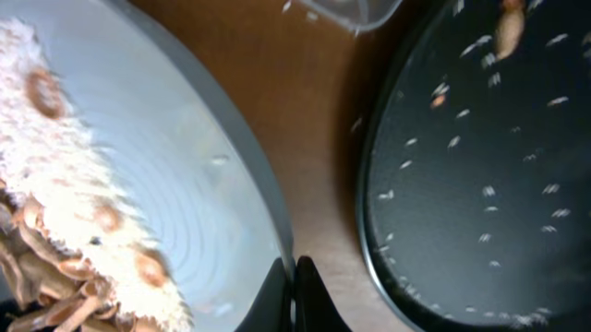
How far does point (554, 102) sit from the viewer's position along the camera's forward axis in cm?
20.8

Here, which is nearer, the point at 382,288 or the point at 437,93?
the point at 437,93

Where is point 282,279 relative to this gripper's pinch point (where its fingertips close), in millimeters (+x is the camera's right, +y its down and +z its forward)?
(-3, -5, -20)

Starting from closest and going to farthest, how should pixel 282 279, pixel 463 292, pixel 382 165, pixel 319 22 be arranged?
pixel 282 279 < pixel 319 22 < pixel 382 165 < pixel 463 292

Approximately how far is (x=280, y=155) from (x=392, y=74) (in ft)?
0.289

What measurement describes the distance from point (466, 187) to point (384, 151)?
7.3cm

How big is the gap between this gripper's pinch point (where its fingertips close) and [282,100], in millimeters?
121

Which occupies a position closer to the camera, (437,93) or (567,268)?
(437,93)

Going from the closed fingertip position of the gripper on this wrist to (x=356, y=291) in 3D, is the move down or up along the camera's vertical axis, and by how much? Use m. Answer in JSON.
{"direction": "down", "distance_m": 0.070}

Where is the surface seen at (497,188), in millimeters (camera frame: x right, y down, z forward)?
(152, 17, 225)

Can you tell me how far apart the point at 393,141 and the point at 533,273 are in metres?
0.187

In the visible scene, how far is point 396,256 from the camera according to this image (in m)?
0.234

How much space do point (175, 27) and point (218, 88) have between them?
4.0 centimetres

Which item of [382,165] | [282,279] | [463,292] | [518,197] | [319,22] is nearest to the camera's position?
[282,279]

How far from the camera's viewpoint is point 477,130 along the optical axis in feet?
0.681

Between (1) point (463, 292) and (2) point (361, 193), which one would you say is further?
(1) point (463, 292)

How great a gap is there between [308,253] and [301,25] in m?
0.159

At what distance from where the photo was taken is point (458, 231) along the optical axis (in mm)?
233

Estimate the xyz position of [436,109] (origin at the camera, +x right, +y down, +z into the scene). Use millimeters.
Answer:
(93, -38, 199)

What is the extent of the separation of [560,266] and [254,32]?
0.316 meters

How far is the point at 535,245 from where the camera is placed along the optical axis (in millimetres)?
248

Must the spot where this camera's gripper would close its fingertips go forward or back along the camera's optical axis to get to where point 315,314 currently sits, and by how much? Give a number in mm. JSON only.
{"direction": "back", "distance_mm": 35}

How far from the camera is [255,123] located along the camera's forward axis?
19.3 centimetres

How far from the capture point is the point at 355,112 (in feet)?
0.649

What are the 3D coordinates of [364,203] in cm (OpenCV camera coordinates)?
(4.9, 2.6, 21.5)

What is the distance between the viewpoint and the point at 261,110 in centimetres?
19.1

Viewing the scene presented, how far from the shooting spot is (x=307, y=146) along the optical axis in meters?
0.202
